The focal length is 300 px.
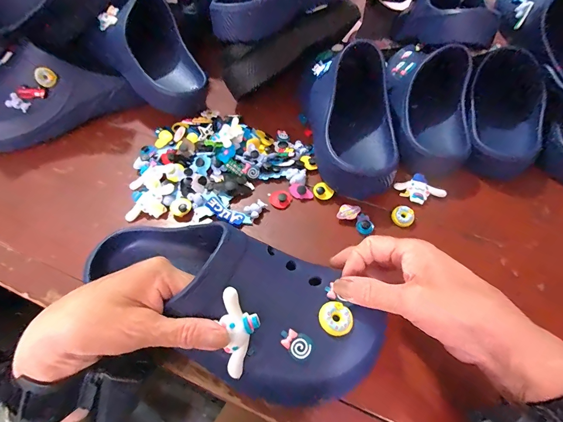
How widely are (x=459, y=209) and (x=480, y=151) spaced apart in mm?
86

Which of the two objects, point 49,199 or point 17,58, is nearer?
point 49,199

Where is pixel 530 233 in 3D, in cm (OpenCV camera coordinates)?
(27.2, 2.4, 32.8)

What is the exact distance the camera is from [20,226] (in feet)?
1.17

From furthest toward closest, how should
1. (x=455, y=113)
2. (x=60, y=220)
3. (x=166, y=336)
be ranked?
(x=455, y=113) > (x=60, y=220) > (x=166, y=336)

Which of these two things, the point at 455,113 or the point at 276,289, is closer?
the point at 276,289

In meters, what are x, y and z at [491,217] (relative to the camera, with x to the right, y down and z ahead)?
(0.237, 0.007, 0.340)

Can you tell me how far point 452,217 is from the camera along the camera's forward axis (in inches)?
13.51

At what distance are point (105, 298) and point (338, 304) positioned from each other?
0.16 metres

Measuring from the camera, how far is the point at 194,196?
1.176 ft

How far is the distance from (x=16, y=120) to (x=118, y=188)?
18.8cm

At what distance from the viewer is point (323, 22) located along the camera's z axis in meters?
0.44

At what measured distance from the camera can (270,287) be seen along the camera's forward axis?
22.7 centimetres

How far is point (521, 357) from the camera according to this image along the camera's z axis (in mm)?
173

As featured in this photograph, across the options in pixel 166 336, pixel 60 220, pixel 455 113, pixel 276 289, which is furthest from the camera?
pixel 455 113

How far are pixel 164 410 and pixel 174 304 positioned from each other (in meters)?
0.43

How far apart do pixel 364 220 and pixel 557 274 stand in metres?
0.19

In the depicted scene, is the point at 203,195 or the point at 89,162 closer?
the point at 203,195

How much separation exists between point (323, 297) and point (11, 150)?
1.570 ft

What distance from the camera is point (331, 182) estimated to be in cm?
36.3

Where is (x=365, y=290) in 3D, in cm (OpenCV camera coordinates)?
(5.9, 5.6, 21.3)

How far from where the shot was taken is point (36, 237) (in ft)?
1.13

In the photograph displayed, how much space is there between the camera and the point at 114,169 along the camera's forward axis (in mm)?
403
